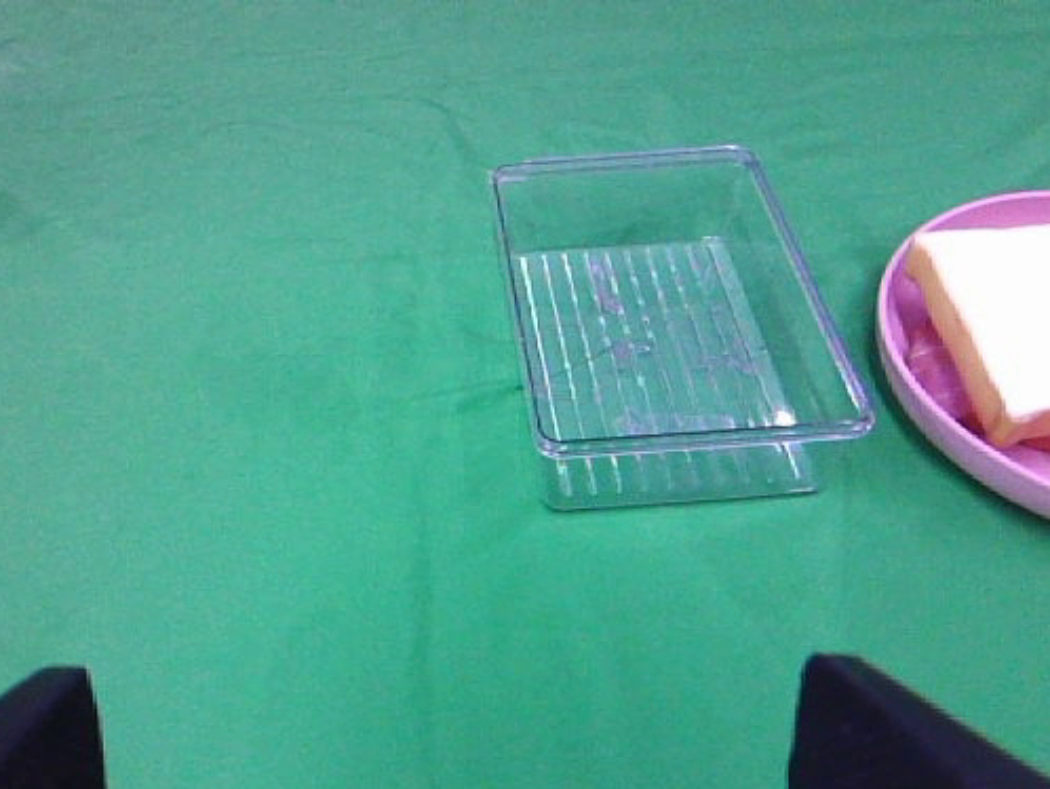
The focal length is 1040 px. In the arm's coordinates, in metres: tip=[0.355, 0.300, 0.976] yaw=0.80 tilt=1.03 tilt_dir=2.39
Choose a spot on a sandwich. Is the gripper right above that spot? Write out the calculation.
Sandwich: at (1038, 317)
Spot straight below the gripper: below the picture
Error right in the picture: about 0.254 m
Error up in the picture: about 0.277 m
Picture right, in the arm's axes = (cos(yaw), sin(yaw)) = (cos(0.80), sin(0.80)) = (0.697, 0.717)
Picture up, in the arm's axes = (-sin(yaw), cos(yaw)) = (-0.717, 0.697)
Move = error right * picture right + error up * picture up = 0.254 * (0.697, 0.717) + 0.277 * (-0.717, 0.697) = (-0.022, 0.375) m
Target = tip + move = (0.355, 0.300) + (-0.022, 0.375) = (0.333, 0.675) m
Length of the move = sqrt((-0.022)^2 + 0.375^2) = 0.376 m
Lined up (within 0.02 m)? 0.376 >= 0.02, so no
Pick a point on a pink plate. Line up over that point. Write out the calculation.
Pink plate: at (954, 433)
Spot straight below the gripper: below the picture
Error right in the picture: about 0.211 m
Error up in the picture: about 0.227 m
Picture right, in the arm's axes = (cos(yaw), sin(yaw)) = (cos(0.80), sin(0.80)) = (0.697, 0.717)
Picture up, in the arm's axes = (-sin(yaw), cos(yaw)) = (-0.717, 0.697)
Move = error right * picture right + error up * picture up = 0.211 * (0.697, 0.717) + 0.227 * (-0.717, 0.697) = (-0.016, 0.310) m
Target = tip + move = (0.355, 0.300) + (-0.016, 0.310) = (0.339, 0.610) m
Length of the move = sqrt((-0.016)^2 + 0.310^2) = 0.310 m
Lined up before moving (within 0.02 m)? 0.310 >= 0.02, so no
